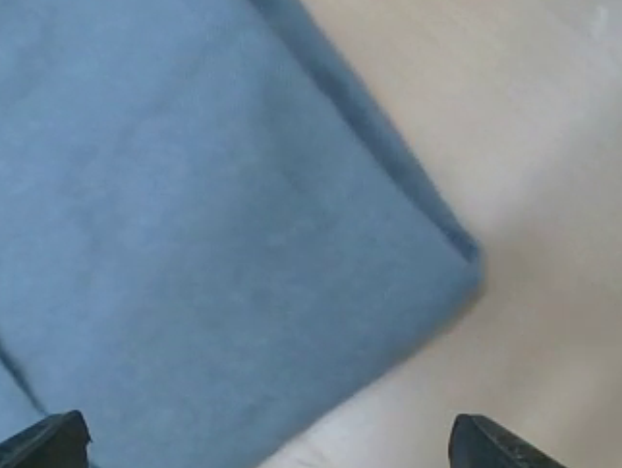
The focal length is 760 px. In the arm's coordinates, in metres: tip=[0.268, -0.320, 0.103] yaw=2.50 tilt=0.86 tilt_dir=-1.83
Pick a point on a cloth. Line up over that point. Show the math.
Cloth: at (74, 169)
Going straight down, the gripper lands at: (366, 381)
Offset right in the image ~ -0.090 m
Offset up in the image ~ 0.061 m
Image right, in the arm's axes = (cos(yaw), sin(yaw)) = (cos(2.50), sin(2.50)) = (-0.801, 0.598)
Image up, in the arm's axes = (-sin(yaw), cos(yaw)) = (-0.598, -0.801)
Move = offset right * image right + offset up * image up = -0.090 * (-0.801, 0.598) + 0.061 * (-0.598, -0.801) = (0.036, -0.103) m
New position = tip + move = (0.268, -0.320) + (0.036, -0.103) = (0.304, -0.423) m
Distance to move = sqrt(0.036**2 + (-0.103)**2) = 0.109 m
Lined up to begin with (within 0.02 m)? 0.109 >= 0.02, so no
